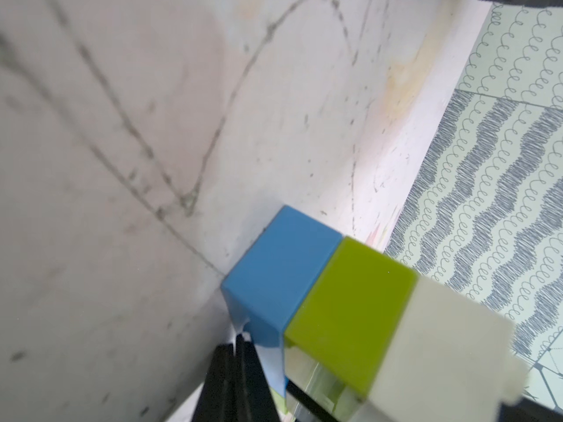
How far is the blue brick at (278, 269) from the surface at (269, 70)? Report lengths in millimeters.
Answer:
About 46 mm.
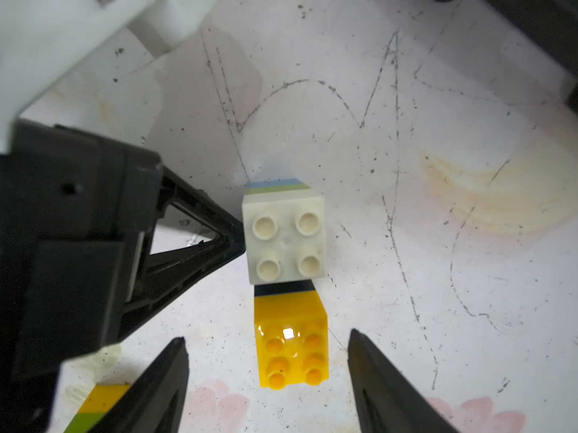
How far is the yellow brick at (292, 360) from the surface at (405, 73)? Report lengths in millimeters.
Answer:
About 154 mm.
